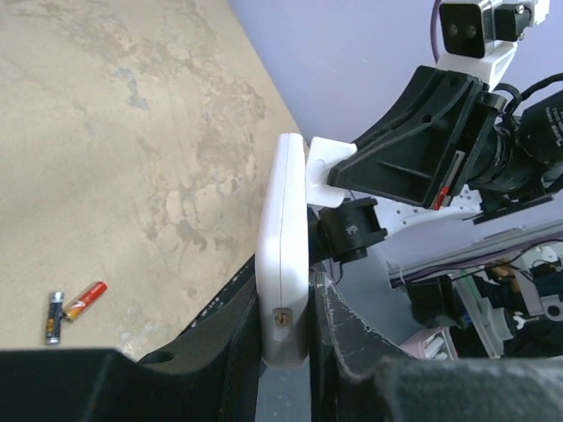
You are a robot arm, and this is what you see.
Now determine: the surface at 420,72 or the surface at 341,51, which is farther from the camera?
The surface at 341,51
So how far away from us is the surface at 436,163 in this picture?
10.9 inches
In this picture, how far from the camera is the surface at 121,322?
14.7 inches
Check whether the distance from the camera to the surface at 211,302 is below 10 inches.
No
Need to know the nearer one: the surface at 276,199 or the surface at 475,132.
The surface at 276,199
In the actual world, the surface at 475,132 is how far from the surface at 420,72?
2.5 inches
